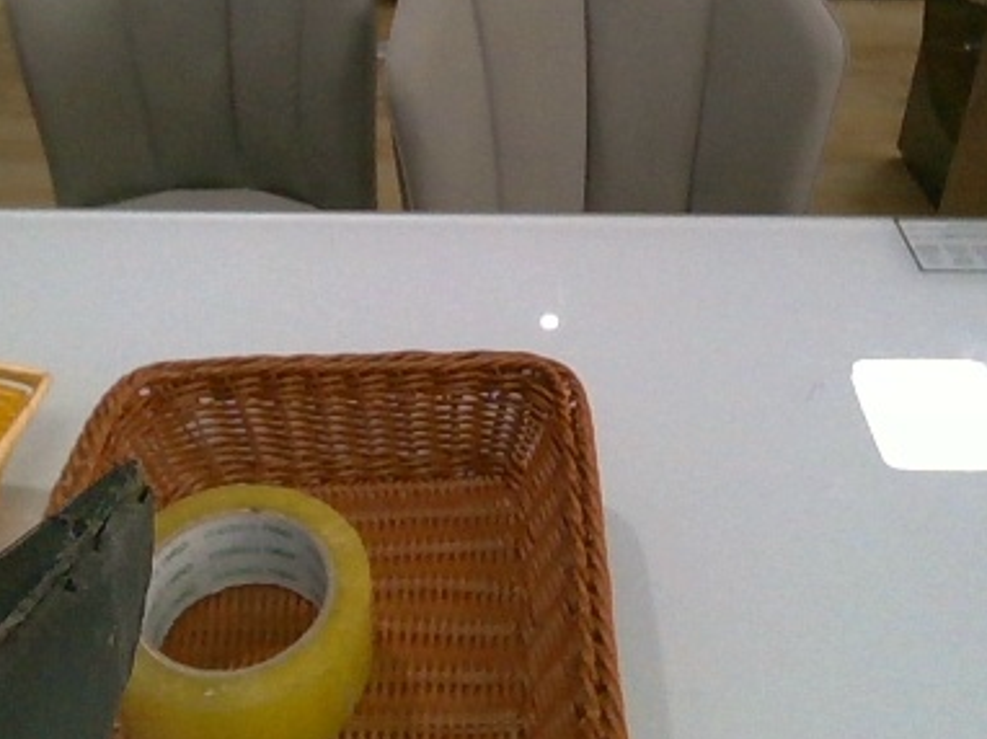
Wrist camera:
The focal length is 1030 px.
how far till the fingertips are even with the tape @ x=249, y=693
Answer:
about 18.2 centimetres
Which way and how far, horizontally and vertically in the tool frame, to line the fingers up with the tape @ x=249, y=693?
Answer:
left 10.2 centimetres and down 26.6 centimetres
